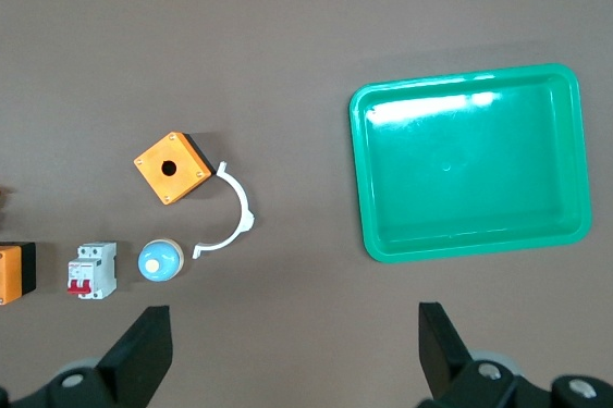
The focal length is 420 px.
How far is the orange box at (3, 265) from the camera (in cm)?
59.2
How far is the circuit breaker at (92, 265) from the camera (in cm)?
59.6
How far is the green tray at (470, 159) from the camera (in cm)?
61.6
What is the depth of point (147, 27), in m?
0.64
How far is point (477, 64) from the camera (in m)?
0.63
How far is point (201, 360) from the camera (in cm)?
65.4
